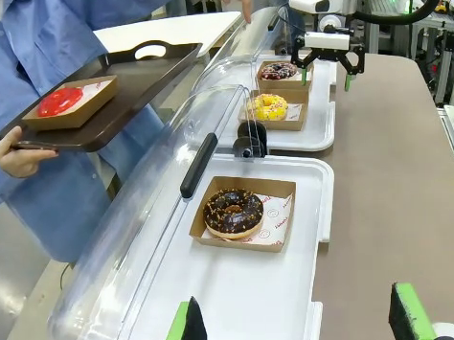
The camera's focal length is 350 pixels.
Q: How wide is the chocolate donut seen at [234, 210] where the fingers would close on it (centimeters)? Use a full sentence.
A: Side to side, the width of the chocolate donut seen at [234, 210] is about 9.3 cm.
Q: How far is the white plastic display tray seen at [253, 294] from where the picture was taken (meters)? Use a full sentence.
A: Looking through the camera, the white plastic display tray seen at [253, 294] is about 0.454 m away.
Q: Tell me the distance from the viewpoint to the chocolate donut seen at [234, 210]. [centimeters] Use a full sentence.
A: In camera coordinates, the chocolate donut seen at [234, 210] has a depth of 54.4 cm.
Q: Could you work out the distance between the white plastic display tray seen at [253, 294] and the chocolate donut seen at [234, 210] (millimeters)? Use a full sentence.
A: A straight line from the white plastic display tray seen at [253, 294] to the chocolate donut seen at [234, 210] would be 146 mm long.
